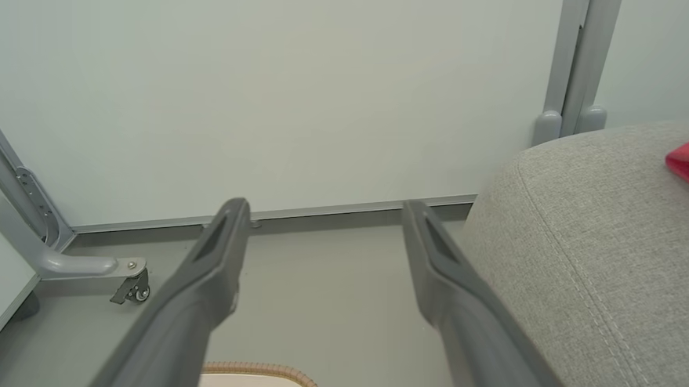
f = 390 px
How far does the seat at (634, 275) lie from the point of view of this shot (centimetres)?
25

Which of pixel (565, 252) and pixel (661, 327) is the camera farther from?
pixel (565, 252)

Which is closest to the camera between pixel (117, 69) and pixel (676, 255)?
pixel (676, 255)

distance camera pixel (408, 19)
Answer in centimetres.
56

Along the viewing direction, how far away is pixel (310, 236) (centimetres)?
81

